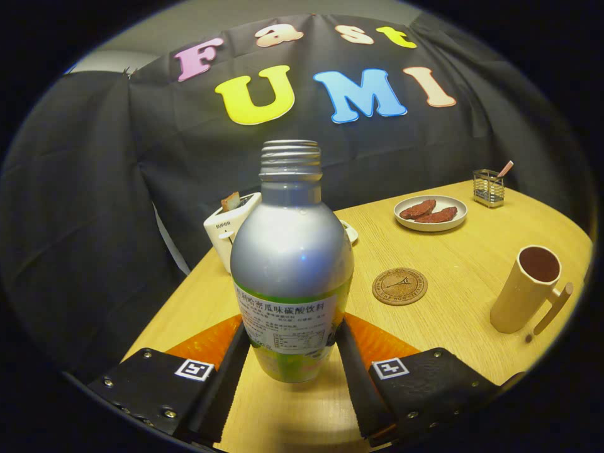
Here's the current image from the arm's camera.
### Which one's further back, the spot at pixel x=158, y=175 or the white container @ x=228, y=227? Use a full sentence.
In this photo, of the spot at pixel x=158, y=175 and the white container @ x=228, y=227, the more distant one is the spot at pixel x=158, y=175.

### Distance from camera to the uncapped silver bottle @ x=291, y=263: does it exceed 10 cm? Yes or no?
no

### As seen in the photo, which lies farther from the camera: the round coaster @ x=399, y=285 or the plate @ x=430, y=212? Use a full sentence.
For the round coaster @ x=399, y=285 versus the plate @ x=430, y=212, the deeper object is the plate.

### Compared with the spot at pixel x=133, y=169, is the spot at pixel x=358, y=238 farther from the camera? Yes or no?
no

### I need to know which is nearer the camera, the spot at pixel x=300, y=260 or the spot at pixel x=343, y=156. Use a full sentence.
Weighing the spot at pixel x=300, y=260 against the spot at pixel x=343, y=156 for camera distance, the nearer is the spot at pixel x=300, y=260.

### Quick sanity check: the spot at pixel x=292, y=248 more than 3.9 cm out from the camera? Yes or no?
yes

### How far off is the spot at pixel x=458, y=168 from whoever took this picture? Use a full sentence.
The image puts the spot at pixel x=458, y=168 at a depth of 70.4 cm.

